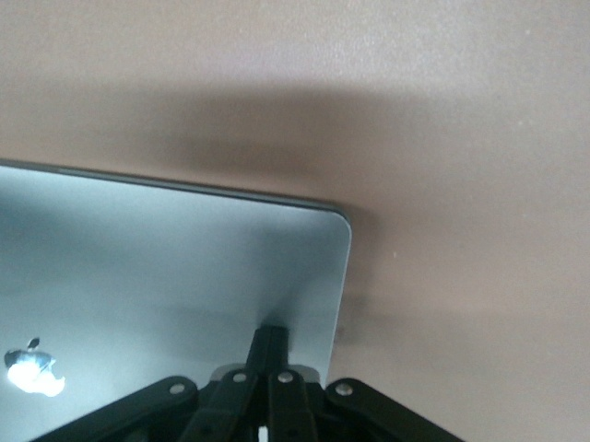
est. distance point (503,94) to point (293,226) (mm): 92
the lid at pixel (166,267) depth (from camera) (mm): 158
